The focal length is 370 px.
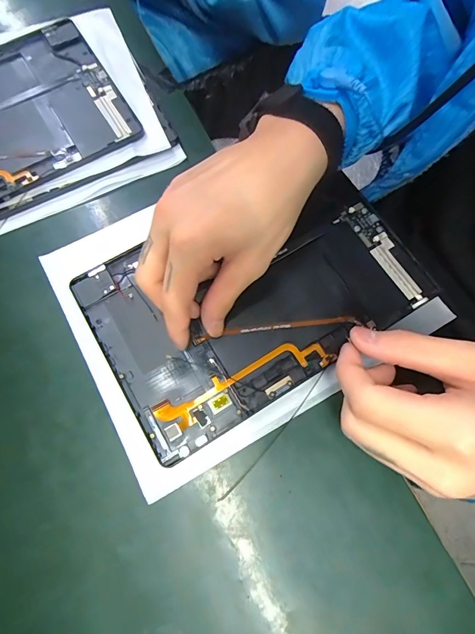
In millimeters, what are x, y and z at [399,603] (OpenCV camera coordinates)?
(100, 177, 229)

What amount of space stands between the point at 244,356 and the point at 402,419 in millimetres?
120

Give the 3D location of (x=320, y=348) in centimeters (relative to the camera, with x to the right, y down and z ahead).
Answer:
(6.0, 2.3, 26.7)

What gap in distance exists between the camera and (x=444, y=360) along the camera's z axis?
0.630 feet

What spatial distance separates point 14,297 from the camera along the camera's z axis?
0.288 meters

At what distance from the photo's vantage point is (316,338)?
0.272 m

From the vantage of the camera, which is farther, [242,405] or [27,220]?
[27,220]

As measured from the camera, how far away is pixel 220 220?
0.207m

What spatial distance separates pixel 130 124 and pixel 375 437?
1.035ft

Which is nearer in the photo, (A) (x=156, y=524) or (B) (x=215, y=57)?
(A) (x=156, y=524)

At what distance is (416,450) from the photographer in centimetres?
17.9

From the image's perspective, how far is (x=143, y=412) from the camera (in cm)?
25.3

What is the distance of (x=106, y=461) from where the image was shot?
25.1 cm

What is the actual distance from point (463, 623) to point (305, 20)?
0.595 m

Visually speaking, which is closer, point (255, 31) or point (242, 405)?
point (242, 405)

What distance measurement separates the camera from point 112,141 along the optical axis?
313mm

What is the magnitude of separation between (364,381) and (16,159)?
0.323 m

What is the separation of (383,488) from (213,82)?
58.9 cm

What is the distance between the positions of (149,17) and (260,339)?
1.849ft

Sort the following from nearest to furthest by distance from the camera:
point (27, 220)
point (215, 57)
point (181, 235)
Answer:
point (181, 235) → point (27, 220) → point (215, 57)

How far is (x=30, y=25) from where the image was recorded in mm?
368

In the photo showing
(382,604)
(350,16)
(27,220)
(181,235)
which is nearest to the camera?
(181,235)

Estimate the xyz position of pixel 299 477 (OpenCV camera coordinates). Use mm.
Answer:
(41, 107, 247)
